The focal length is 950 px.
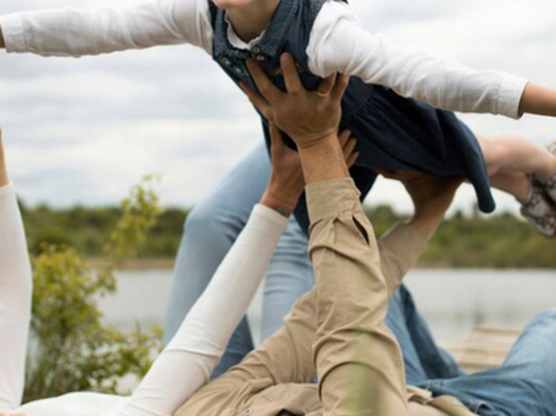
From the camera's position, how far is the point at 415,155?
275 centimetres

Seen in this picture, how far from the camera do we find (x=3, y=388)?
2920 millimetres

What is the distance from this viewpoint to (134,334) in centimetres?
437

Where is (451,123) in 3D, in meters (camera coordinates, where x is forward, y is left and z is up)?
(2.71, -0.50, 0.24)

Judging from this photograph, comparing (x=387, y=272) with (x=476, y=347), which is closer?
(x=387, y=272)

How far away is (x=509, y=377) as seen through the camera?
9.78 ft

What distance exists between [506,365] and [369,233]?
101 cm

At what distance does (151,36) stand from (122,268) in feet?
7.26

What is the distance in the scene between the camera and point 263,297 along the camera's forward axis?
3542 millimetres

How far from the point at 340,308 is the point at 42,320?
2472mm

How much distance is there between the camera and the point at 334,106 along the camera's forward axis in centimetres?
247

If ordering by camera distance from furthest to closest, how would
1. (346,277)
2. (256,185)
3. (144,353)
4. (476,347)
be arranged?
(476,347)
(144,353)
(256,185)
(346,277)

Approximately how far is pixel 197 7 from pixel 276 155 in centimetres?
47

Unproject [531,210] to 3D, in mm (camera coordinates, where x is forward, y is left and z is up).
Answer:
(3533, -958, -11)

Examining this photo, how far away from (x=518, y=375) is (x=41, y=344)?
7.60 ft

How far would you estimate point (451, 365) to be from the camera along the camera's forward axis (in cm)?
378

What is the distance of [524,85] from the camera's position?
2.17m

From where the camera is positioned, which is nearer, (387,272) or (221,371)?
(387,272)

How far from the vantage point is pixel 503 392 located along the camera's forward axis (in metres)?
2.88

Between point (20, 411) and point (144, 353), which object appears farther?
point (144, 353)

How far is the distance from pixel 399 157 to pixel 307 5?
1.81ft

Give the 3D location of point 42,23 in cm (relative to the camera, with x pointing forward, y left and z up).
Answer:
(264, 64, 50)

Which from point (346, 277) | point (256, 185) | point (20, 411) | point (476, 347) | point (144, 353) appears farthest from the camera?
point (476, 347)
